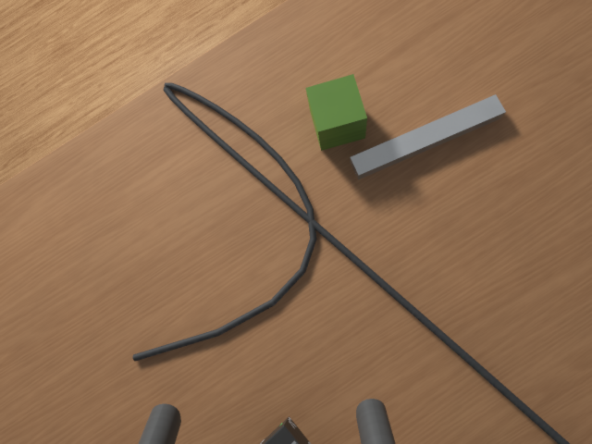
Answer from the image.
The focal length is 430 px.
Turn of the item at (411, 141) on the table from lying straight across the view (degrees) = 22
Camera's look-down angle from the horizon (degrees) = 76
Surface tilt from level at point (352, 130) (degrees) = 90
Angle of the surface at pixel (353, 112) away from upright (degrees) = 90
